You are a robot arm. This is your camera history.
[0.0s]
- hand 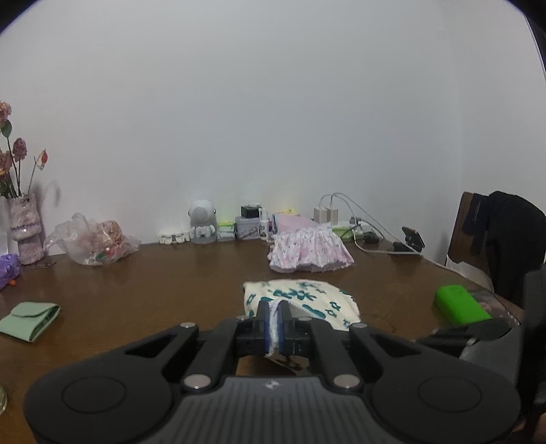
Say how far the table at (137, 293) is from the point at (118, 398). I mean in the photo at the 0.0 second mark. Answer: 44.3 cm
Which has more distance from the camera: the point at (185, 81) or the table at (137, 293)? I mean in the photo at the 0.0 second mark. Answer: the point at (185, 81)
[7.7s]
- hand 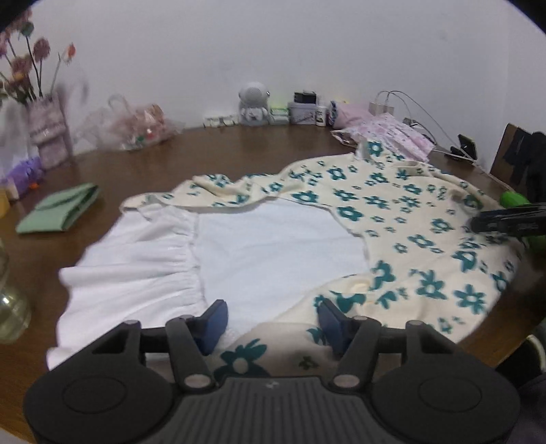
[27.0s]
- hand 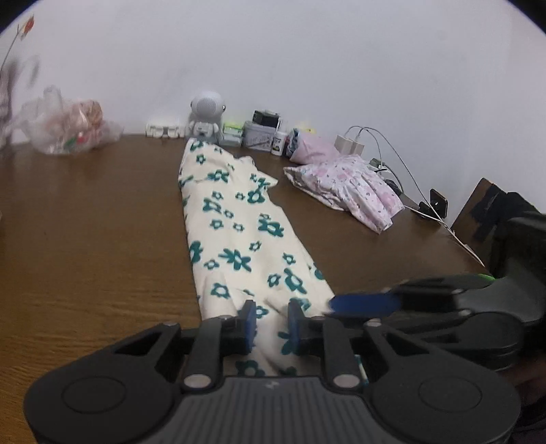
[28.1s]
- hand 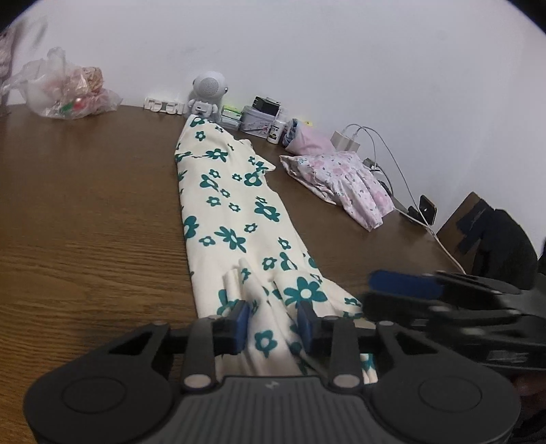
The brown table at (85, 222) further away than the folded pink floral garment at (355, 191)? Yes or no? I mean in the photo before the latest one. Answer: no
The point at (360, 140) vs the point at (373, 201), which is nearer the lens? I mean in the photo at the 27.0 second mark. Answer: the point at (373, 201)
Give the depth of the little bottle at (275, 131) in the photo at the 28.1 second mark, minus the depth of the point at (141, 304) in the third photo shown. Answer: 39.4 cm
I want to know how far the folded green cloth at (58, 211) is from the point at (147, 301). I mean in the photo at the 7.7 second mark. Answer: 25.0 cm
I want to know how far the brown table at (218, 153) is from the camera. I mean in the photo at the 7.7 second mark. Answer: 44.7 cm
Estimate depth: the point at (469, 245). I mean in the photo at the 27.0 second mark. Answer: 75.4 cm
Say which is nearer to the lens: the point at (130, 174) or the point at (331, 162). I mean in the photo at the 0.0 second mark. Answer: the point at (130, 174)
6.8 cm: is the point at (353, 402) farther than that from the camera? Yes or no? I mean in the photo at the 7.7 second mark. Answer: no
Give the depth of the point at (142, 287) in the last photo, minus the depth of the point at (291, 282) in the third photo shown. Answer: -4.8 cm
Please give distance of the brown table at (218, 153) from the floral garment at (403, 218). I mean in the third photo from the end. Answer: 34.3 cm
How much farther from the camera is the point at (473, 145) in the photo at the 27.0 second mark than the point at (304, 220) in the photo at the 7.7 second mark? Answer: 61.7 cm
